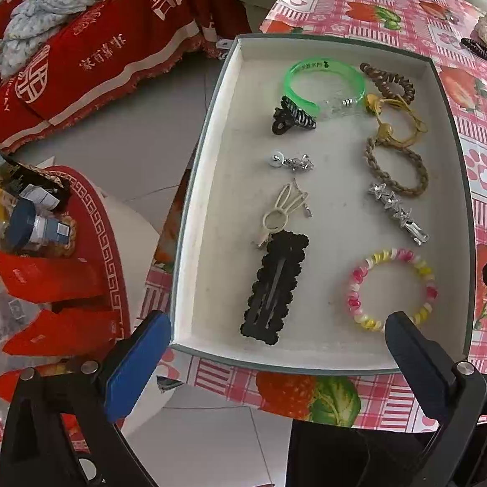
1. Looking at the picture, what's the actual width of the black scalloped hair clip near column 279, row 270 (mm)?
26
2. The black scalloped hair clip near column 279, row 270: how long (mm)?
78
3. How far is the black scalloped hair clip near column 279, row 270 from where the picture was taken (mm)?
179
